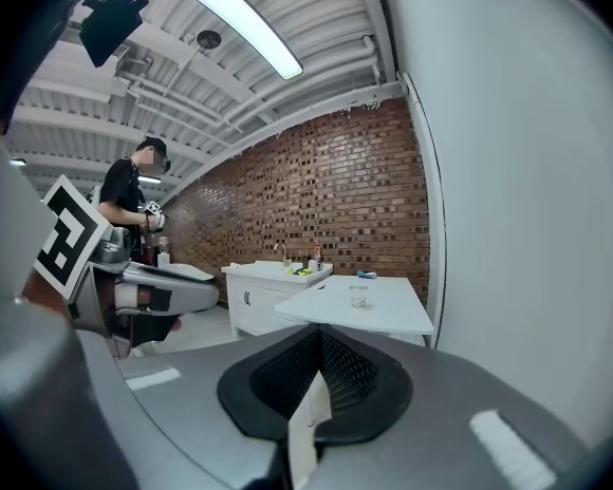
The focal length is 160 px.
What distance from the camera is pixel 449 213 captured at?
0.634 metres

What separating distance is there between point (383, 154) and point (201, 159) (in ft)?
11.458

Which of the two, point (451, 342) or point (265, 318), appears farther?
point (265, 318)

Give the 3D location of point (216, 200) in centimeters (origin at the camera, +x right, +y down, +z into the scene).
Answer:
(-158.0, -77.9, 254.7)

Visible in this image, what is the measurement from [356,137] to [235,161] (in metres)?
1.931

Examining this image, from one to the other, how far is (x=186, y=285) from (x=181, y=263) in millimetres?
4522

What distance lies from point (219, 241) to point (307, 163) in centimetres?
184.4

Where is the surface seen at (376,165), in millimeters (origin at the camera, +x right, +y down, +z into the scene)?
(621, -722, 1258)

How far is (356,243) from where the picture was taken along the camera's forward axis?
1.360 metres

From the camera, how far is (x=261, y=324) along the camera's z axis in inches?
51.62

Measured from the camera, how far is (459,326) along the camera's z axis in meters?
0.474

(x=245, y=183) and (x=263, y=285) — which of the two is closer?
(x=263, y=285)

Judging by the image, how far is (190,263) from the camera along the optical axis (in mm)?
3102

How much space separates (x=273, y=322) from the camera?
4.072 feet

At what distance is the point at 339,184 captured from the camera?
4.718 ft

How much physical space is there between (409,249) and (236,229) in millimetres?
2156

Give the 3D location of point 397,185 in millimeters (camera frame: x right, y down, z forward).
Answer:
(765, -510, 1171)

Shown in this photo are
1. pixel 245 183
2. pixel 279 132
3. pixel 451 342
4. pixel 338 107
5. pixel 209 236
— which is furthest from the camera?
pixel 209 236

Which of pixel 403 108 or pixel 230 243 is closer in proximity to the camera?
pixel 403 108

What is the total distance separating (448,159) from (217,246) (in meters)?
2.947

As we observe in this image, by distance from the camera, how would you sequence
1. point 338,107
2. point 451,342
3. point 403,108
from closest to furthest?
point 451,342 < point 403,108 < point 338,107

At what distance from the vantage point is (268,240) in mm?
1879

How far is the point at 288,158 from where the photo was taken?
5.768 ft
